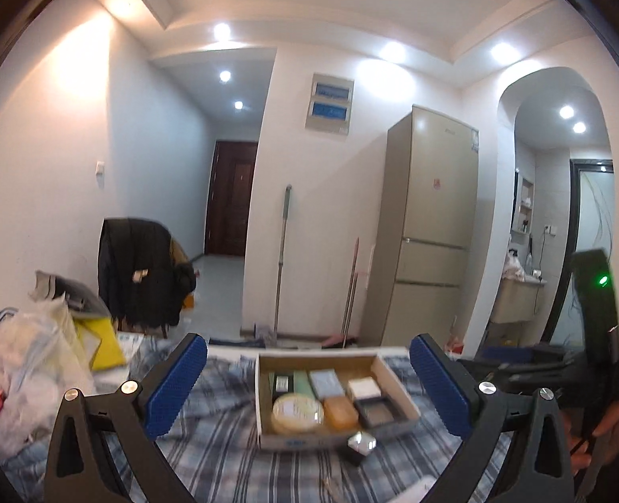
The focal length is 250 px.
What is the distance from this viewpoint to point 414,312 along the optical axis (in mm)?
1385

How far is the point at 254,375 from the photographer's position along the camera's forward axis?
0.390m

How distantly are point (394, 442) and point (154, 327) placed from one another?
151.8 centimetres

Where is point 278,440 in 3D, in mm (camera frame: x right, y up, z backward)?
(-38, -231, -234)

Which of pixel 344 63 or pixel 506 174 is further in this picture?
pixel 344 63

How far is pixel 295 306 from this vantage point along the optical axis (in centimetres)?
182.3

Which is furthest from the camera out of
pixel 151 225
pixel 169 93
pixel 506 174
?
pixel 169 93

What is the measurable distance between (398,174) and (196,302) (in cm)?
218.2

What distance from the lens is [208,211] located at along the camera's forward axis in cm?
415.7

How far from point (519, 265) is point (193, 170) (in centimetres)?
412.9

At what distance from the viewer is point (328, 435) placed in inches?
9.58

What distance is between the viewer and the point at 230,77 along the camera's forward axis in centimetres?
209.5

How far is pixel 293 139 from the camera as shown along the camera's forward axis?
5.371ft

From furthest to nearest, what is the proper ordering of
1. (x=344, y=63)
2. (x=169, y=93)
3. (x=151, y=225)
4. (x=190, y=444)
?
(x=169, y=93), (x=344, y=63), (x=151, y=225), (x=190, y=444)

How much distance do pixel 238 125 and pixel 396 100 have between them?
3204 millimetres

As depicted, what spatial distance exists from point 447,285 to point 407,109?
1394mm

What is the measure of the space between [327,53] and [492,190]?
166.0cm

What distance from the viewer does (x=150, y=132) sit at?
74.83 inches

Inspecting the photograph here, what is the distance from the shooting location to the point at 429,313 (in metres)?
1.394

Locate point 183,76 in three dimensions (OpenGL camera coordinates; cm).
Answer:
(-140.1, 199.2, -195.9)

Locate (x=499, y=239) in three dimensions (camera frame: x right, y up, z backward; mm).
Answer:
(1397, 112, -1415)

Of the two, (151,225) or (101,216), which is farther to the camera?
(101,216)
